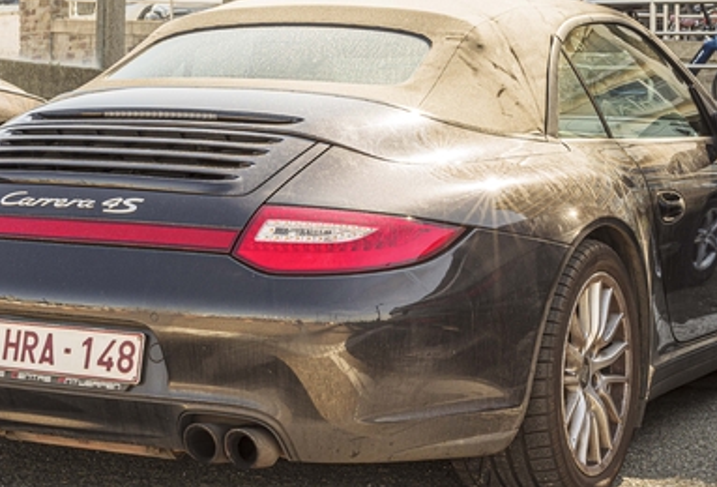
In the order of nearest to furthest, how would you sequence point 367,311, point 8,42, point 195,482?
point 367,311 → point 195,482 → point 8,42

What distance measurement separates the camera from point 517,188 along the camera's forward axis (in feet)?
14.1

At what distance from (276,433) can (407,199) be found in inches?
24.5

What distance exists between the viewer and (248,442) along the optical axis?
399cm

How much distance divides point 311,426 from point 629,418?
1268 millimetres

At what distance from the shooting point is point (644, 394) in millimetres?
4930

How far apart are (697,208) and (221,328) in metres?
2.11

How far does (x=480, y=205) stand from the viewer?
4131 millimetres

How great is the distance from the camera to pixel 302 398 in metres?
3.89

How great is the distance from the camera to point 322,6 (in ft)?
16.6

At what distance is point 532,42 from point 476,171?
85 cm

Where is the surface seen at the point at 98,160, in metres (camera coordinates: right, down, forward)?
(-0.64, -0.21, 4.23)

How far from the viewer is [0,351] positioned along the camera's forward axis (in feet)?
13.4

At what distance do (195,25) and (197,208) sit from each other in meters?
1.36

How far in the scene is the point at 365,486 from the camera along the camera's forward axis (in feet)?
15.6

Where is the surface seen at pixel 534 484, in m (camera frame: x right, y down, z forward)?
(0.46, 0.63, 4.47)

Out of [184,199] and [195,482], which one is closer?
[184,199]

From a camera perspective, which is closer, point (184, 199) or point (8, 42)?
point (184, 199)

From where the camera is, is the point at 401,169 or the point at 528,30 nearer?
the point at 401,169

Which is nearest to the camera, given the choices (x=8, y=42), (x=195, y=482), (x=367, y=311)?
(x=367, y=311)

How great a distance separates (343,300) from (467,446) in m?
0.56

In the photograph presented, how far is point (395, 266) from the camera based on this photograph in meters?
3.91

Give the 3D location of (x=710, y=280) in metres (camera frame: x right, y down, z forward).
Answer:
(1.14, 0.12, 5.54)
